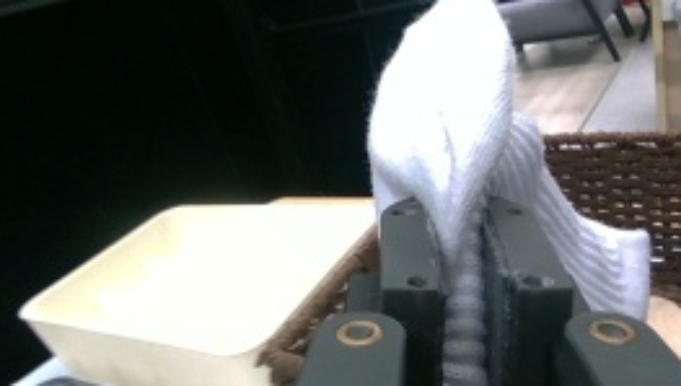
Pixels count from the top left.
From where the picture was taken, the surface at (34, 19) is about 124.5cm away.
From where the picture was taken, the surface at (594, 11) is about 302.7cm away.
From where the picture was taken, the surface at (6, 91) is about 121.1cm away.
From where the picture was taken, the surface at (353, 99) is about 162.2cm away.
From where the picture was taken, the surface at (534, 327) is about 7.4cm away.
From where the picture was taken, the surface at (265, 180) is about 174.6cm away.
